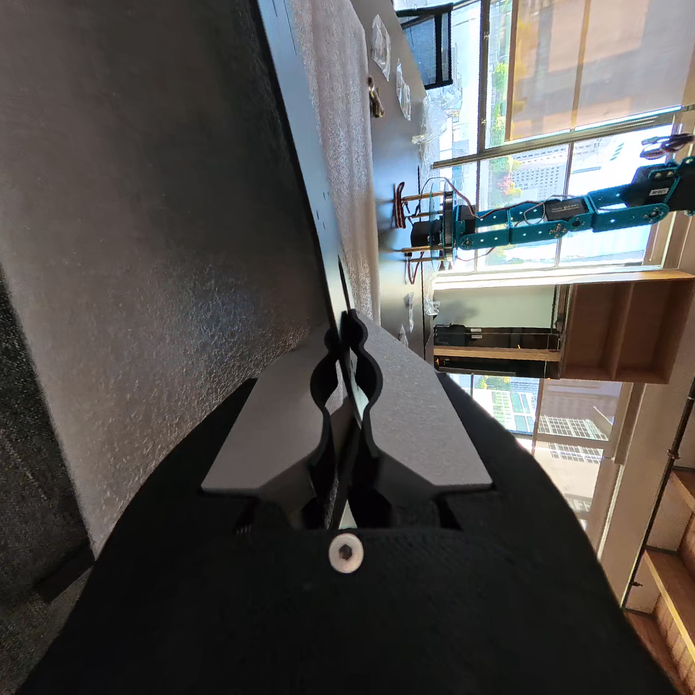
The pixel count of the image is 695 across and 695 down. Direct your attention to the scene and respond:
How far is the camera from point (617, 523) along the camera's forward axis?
3.628 m

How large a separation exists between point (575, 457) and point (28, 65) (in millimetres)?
4881

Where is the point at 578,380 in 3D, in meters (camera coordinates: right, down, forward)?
(2.564, 0.366, 3.304)

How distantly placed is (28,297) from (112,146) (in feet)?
0.166

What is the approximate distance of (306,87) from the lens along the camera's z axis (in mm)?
117

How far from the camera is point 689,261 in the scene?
8.205 feet

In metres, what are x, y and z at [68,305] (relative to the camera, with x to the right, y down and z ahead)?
(-0.078, -0.012, 0.084)

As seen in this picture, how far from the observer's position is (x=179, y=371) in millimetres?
117

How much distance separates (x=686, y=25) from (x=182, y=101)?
4086 mm

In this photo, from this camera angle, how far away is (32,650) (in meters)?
0.187

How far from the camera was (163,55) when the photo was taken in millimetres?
103

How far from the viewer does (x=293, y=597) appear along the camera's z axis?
46 millimetres

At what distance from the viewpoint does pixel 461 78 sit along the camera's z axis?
2.853m

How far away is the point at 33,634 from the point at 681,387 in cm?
430.0

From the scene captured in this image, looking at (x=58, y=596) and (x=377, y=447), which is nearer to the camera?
(x=377, y=447)

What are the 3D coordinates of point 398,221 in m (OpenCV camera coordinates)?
(0.070, -0.177, 0.416)

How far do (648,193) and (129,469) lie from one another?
50.8cm

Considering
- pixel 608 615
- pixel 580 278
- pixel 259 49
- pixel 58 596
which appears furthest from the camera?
pixel 580 278

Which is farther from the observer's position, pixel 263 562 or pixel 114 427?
pixel 114 427

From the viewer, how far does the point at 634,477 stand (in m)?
3.336

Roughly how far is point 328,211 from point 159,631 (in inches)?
5.00

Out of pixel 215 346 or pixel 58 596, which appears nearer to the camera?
pixel 215 346

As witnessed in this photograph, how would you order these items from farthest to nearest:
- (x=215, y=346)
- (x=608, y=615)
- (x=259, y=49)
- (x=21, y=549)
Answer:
(x=21, y=549), (x=215, y=346), (x=259, y=49), (x=608, y=615)
